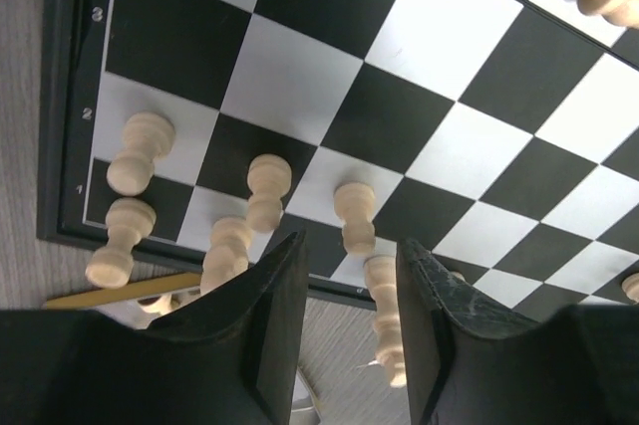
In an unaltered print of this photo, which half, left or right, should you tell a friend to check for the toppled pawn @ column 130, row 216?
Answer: left
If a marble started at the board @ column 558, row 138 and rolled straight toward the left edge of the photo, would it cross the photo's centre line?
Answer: yes
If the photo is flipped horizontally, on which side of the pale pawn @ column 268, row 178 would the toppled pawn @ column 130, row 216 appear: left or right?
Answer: right
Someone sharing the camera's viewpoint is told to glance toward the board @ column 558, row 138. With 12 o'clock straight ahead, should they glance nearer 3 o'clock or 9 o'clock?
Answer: 3 o'clock
